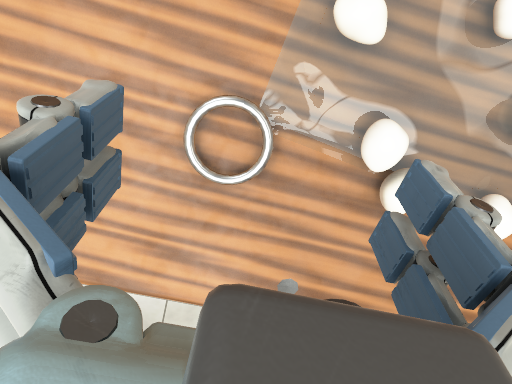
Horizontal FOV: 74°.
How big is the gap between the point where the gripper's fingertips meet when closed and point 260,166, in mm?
284

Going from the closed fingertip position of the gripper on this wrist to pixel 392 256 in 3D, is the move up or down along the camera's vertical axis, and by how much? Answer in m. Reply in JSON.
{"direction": "down", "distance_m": 0.036}

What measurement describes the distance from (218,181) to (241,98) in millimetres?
107

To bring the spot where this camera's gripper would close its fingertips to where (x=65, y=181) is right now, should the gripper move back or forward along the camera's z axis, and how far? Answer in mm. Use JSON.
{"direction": "back", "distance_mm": 49}

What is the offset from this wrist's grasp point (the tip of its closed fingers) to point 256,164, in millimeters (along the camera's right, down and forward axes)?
(-2, -26, 284)

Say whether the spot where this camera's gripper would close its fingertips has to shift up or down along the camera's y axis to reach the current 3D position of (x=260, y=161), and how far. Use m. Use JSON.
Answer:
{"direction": "up", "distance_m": 0.030}

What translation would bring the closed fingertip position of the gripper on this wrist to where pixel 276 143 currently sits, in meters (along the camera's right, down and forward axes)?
(0.024, -0.054, 0.290)

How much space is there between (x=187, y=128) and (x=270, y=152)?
10.6 cm

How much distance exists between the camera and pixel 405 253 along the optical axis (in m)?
0.136

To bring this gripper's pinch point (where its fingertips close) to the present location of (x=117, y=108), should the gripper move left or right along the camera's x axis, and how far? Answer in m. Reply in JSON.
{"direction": "left", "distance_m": 0.055}

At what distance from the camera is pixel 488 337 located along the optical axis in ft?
0.227

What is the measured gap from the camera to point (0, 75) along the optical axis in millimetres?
401

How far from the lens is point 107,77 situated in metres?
0.407

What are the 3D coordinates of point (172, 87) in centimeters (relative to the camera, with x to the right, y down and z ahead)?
(-10.1, -12.7, 41.4)

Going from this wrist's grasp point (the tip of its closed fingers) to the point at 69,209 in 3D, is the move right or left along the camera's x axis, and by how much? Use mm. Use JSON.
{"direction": "left", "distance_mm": 62}

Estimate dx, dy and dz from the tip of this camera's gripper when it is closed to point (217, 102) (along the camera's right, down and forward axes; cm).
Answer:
(-4.9, -9.8, 25.7)

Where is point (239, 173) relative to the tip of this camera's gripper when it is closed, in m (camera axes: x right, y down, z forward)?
(-0.024, -0.015, 0.291)

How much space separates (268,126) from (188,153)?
0.105 metres

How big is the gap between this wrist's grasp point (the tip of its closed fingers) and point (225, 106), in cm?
28.4

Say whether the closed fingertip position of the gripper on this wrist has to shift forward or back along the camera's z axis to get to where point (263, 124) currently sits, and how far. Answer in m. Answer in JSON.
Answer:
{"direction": "forward", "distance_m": 0.268}
